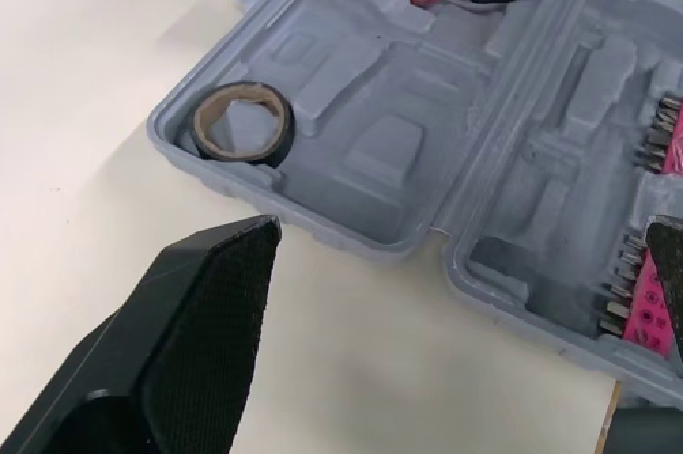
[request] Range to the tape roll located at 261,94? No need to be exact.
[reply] It's roughly 23 centimetres from the lens.
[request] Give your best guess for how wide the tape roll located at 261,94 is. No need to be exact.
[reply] Looks like 4 centimetres.
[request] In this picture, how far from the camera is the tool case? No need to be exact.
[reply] Roughly 23 centimetres from the viewpoint.
